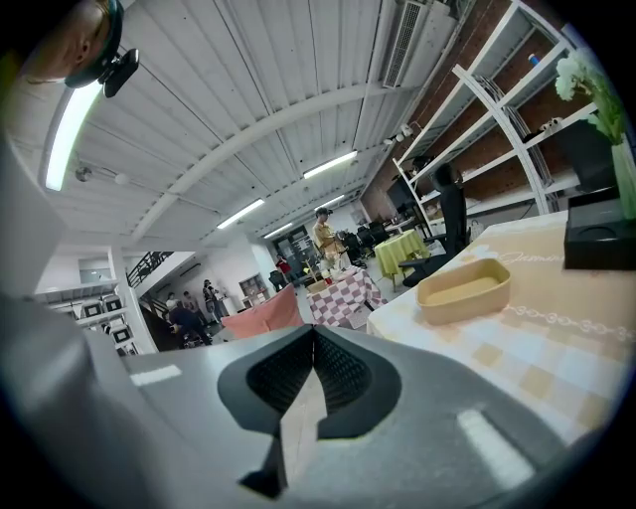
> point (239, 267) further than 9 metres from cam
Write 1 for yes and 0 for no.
0
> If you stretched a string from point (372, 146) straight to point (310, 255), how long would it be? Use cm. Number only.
358.0
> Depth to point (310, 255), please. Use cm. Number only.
470.6
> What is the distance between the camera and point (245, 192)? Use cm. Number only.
302.2
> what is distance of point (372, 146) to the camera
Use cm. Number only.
330.9
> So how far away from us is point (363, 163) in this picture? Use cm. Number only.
394.1
